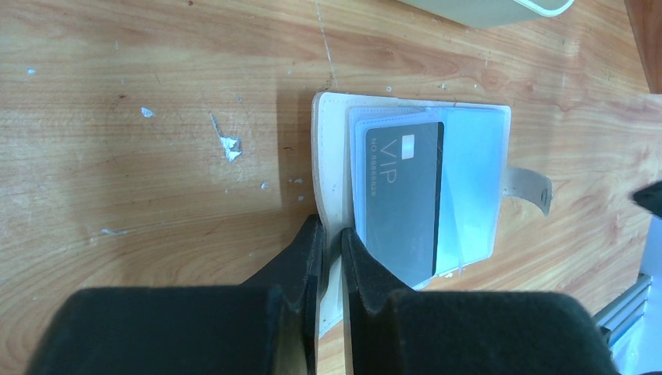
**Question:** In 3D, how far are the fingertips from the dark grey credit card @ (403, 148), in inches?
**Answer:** 2.0

